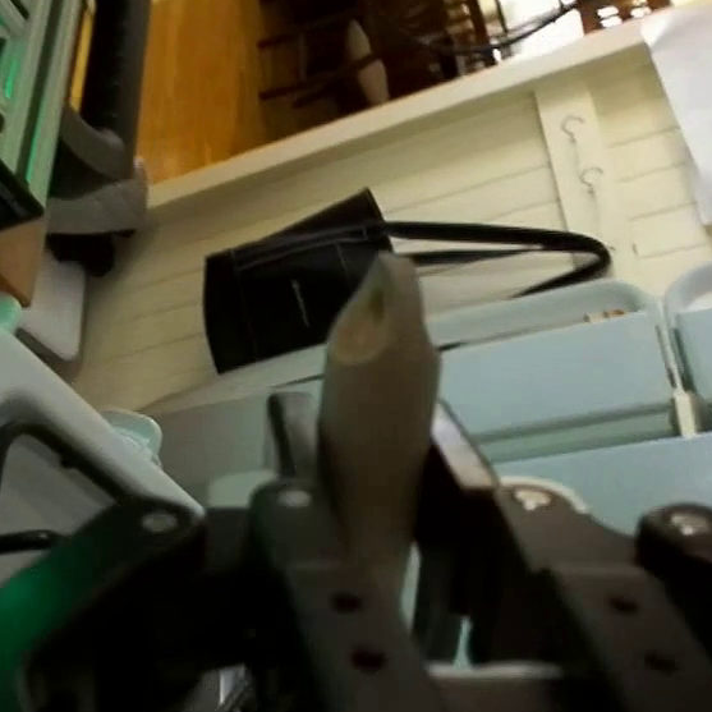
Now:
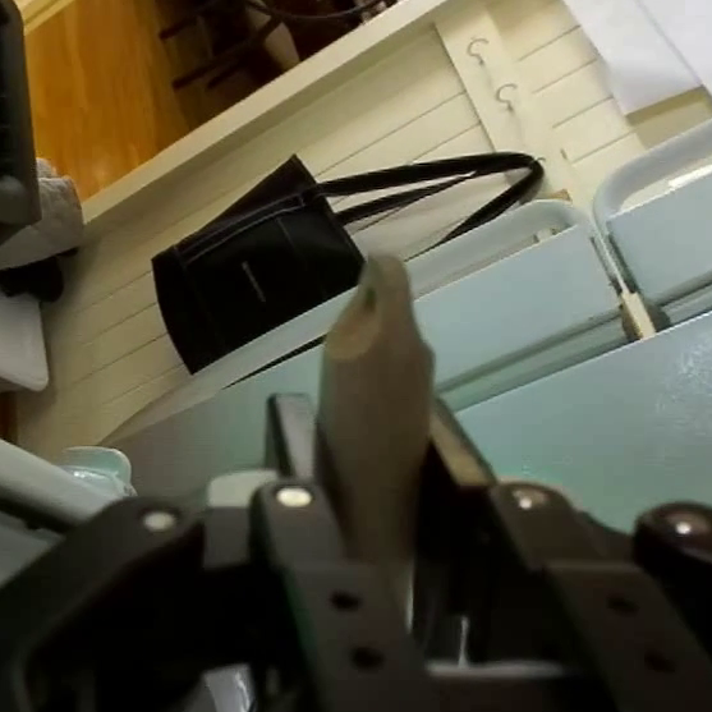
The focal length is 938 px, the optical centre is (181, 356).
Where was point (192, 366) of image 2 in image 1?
[222, 367]
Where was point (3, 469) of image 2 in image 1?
[51, 402]
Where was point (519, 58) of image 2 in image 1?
[611, 144]
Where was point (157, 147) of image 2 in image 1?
[232, 152]
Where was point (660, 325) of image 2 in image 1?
[706, 426]
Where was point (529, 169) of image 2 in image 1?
[597, 255]
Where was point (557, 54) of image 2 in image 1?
[650, 149]
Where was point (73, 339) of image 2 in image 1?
[111, 318]
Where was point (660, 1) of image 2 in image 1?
out of view
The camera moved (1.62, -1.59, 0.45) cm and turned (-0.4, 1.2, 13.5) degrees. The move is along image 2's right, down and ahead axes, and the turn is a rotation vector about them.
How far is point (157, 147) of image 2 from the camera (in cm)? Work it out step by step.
Match in image 1: (232, 152)
Lens distortion: small
Corrected for the turn = (232, 152) rotated by (0.4, -1.2, -13.5) degrees = (163, 141)
Parallax in x = 163 - 157 = 6 px, too small to triangulate
Depth by eye ~ 330.4 cm
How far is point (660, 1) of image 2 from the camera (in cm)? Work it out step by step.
Match in image 1: out of view, so can't triangulate
Depth by eye ~ 135.8 cm
